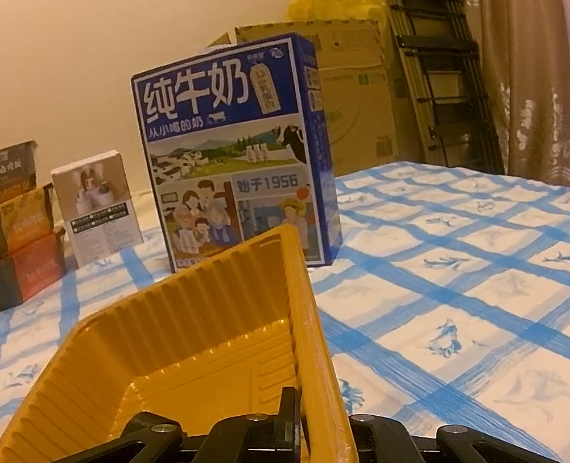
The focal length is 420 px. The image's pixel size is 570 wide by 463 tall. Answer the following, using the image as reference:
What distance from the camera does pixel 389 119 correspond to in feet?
3.56

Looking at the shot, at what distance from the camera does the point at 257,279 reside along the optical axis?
0.33 metres

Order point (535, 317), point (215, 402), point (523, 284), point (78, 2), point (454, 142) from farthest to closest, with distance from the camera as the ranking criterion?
point (454, 142) → point (78, 2) → point (523, 284) → point (535, 317) → point (215, 402)

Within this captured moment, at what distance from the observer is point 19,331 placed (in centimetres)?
49.2

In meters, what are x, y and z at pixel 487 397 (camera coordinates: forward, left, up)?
(0.242, -0.134, -0.106)

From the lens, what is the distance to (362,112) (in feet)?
3.39

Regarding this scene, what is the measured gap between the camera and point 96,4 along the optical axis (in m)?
1.15

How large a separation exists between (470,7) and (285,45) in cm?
166.4

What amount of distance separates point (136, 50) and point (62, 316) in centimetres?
102.9

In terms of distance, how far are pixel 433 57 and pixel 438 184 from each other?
1019mm

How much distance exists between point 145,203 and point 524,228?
875 mm

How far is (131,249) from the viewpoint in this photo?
0.75 m

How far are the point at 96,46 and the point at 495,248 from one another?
127.0 centimetres

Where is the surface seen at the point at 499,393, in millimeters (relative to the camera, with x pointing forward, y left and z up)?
(243, -143, -104)

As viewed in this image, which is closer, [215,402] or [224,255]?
[215,402]

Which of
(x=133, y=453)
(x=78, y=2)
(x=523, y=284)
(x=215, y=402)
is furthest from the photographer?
(x=78, y=2)

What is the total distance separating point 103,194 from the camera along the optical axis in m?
0.72

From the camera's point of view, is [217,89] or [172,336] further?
[217,89]

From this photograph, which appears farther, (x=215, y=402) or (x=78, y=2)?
(x=78, y=2)

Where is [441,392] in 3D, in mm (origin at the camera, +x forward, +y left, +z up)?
(258, -106, -106)

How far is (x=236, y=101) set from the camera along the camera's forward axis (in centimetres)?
48.7

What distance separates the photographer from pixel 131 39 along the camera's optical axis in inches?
48.30

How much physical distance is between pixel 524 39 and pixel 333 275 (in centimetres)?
155.1
